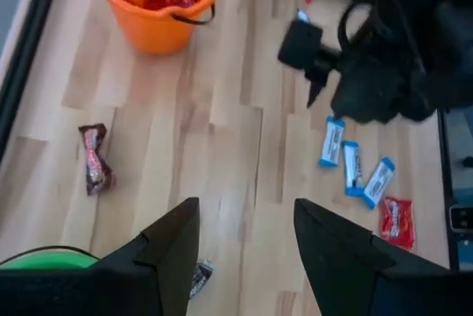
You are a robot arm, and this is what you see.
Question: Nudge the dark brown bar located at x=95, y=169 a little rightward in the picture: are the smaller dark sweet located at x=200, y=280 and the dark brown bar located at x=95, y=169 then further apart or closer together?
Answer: closer together

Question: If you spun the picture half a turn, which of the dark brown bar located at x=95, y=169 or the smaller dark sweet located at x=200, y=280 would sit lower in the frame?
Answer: the dark brown bar

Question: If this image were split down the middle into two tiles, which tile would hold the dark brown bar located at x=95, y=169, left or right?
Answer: left

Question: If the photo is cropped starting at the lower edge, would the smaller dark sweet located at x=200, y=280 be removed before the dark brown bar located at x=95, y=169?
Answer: yes

